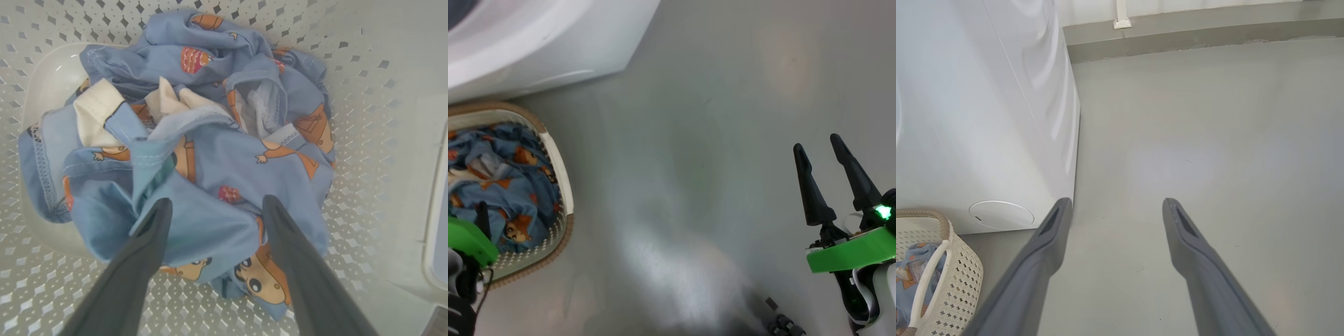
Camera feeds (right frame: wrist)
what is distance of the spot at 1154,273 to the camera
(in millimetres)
386 mm.
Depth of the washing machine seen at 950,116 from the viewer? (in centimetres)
22.9 cm.
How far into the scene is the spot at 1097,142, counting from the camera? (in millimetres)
603 mm.
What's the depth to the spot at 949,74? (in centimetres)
19.6 cm.
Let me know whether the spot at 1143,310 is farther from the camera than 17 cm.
Yes.
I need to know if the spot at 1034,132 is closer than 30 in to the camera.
Yes.
